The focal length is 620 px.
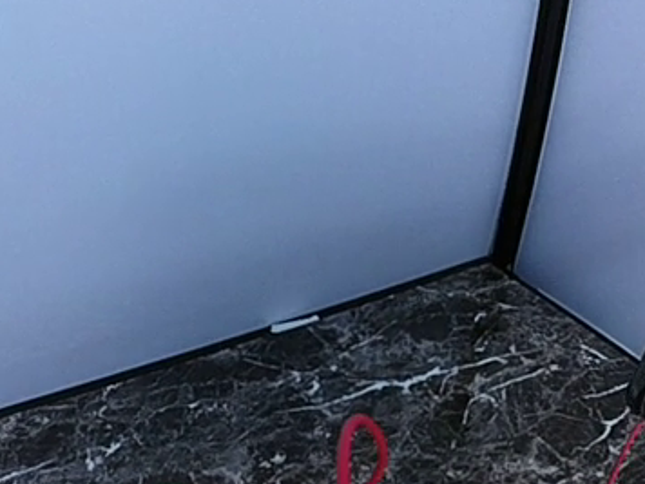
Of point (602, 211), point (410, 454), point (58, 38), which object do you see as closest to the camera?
point (58, 38)

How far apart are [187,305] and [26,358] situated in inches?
7.41

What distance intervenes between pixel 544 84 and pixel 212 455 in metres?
0.65

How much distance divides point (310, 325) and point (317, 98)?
265 mm

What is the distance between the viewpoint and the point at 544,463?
557 mm

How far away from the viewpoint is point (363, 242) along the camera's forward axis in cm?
78.8

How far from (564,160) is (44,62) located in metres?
0.68

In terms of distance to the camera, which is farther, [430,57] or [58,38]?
[430,57]

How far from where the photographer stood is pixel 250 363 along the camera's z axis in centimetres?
67.4

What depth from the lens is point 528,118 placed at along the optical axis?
2.783 ft

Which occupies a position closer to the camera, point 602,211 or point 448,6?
point 448,6

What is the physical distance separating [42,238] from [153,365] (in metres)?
0.21

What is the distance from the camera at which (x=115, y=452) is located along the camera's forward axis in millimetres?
543

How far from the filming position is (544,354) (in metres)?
0.71

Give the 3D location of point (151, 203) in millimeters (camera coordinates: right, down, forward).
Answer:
(-170, -38, 603)

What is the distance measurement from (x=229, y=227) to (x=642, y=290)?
21.41 inches

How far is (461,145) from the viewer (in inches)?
31.98

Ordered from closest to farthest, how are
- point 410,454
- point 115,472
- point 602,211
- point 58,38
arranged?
1. point 58,38
2. point 115,472
3. point 410,454
4. point 602,211

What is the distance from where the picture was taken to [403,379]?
661 millimetres

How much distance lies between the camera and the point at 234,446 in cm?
56.3

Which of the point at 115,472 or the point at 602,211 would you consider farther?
the point at 602,211

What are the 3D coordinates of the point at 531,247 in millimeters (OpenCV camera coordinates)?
(321, 7, 920)

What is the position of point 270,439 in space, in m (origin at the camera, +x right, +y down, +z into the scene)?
(-0.050, 0.188, 0.574)
